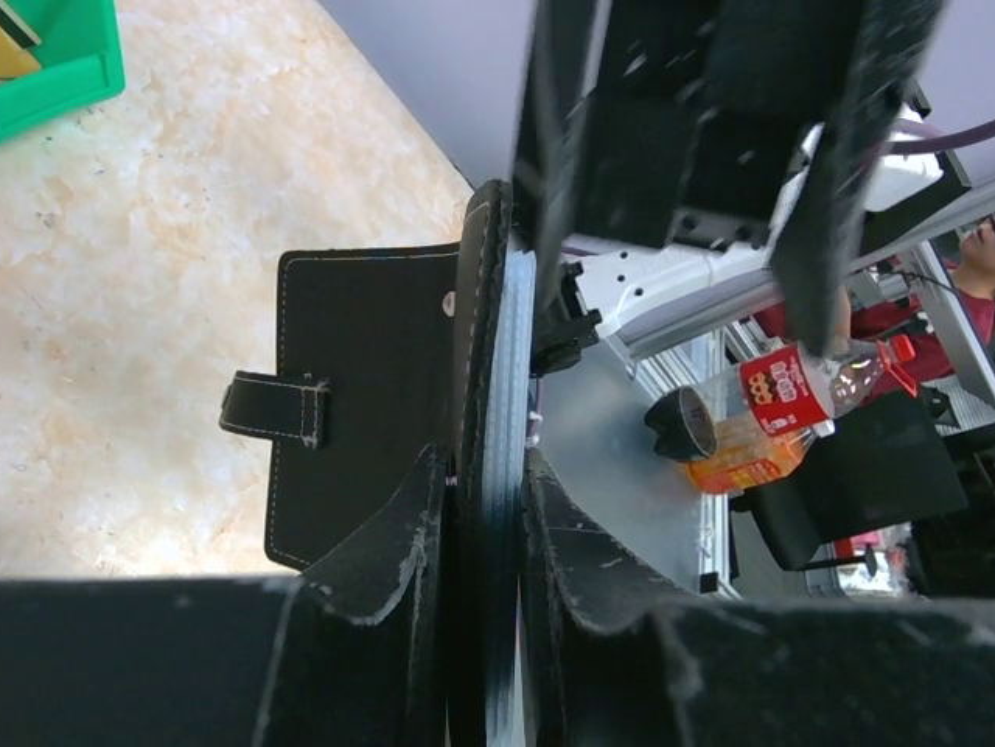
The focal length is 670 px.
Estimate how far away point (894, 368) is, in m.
0.80
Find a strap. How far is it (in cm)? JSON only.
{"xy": [274, 405], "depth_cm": 20.2}
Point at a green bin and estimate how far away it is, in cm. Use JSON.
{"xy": [83, 78], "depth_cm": 42.5}
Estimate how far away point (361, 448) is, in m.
0.19
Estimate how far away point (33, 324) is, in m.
0.39
